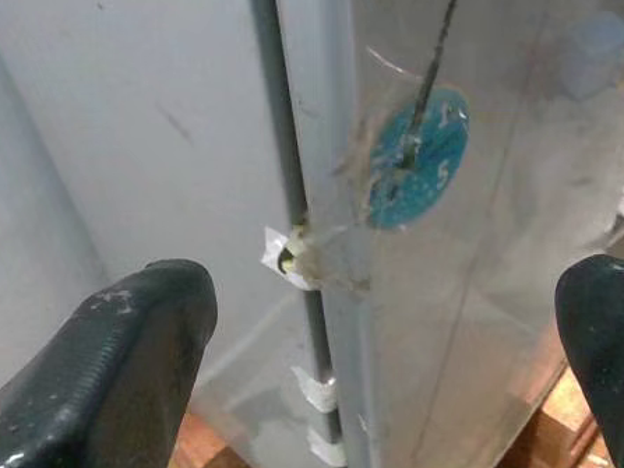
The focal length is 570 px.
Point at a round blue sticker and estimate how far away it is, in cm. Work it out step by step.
Position in the image: (411, 169)
Opposite edges: (381, 227), (450, 89)
Apparent span = sqrt((450 - 381)^2 + (227 - 89)^2) = 154 px
True span ≈ 6.9 cm
Depth = focal length * true span / apparent span = 570 * 6.9 / 154 = 25.5 cm
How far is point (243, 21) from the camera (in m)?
0.220
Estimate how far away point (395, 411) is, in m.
0.378
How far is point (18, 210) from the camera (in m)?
0.621
